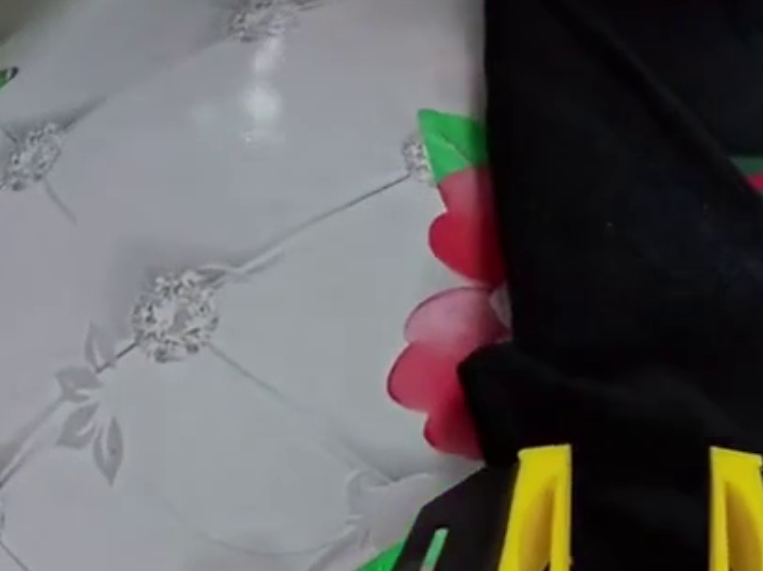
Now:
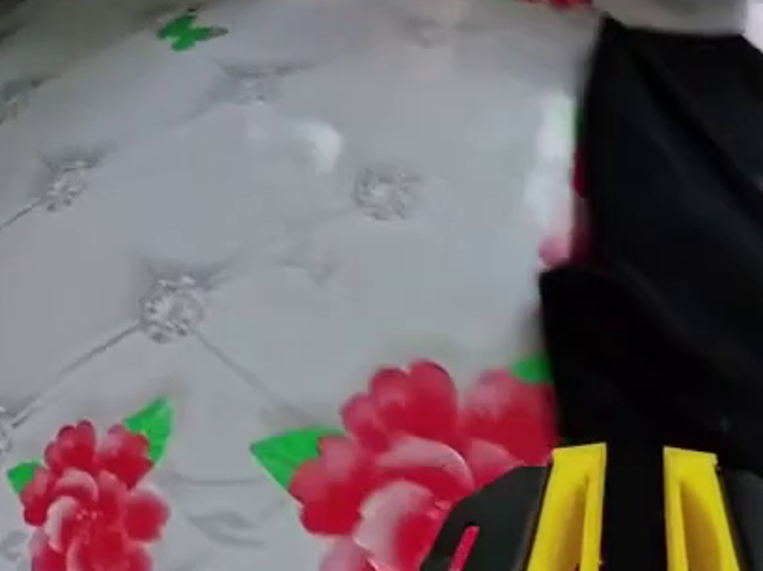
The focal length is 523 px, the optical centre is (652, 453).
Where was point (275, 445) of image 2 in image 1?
out of view
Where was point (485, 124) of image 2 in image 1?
[317, 159]
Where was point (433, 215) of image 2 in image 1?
[236, 338]
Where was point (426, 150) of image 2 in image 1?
[228, 222]
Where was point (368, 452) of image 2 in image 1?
out of view
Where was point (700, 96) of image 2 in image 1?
[657, 72]
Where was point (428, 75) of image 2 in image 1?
[244, 88]
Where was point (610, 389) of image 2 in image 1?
out of view
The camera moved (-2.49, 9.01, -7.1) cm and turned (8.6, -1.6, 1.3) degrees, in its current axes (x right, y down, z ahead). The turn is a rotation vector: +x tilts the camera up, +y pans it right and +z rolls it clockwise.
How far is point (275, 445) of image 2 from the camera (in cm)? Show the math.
Match in image 1: out of view, so can't triangulate
Depth by eye ≈ 15.8 cm
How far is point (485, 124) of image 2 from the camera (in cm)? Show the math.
Match in image 1: (317, 159)
Lens distortion: too large to triangulate
Depth by eye ≈ 22.1 cm
